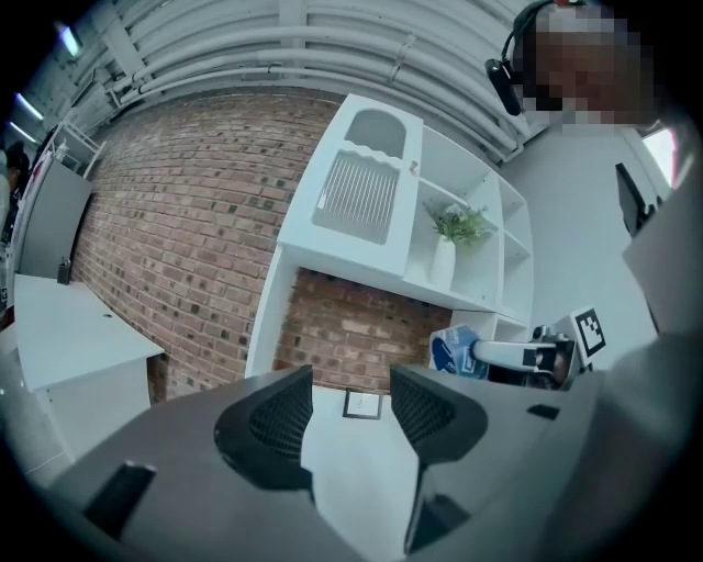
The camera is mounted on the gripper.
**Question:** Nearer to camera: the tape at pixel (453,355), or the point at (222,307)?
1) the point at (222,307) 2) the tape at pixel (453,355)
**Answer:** 2)

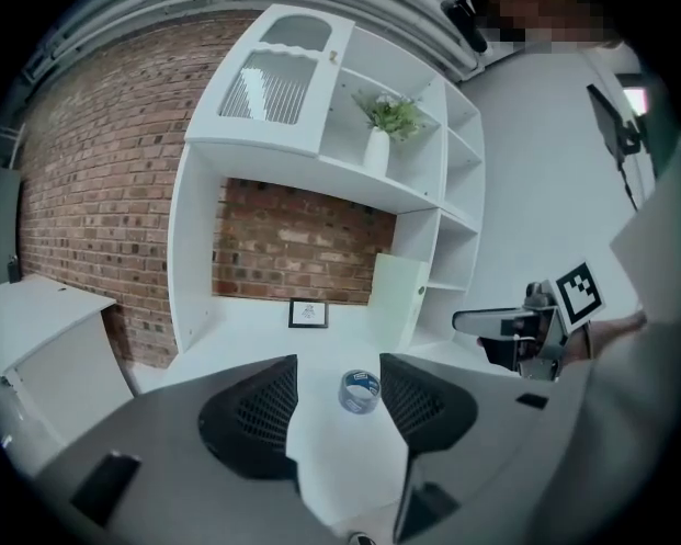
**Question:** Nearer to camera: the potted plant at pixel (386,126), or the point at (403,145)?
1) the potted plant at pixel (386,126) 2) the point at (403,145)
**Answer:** 1)

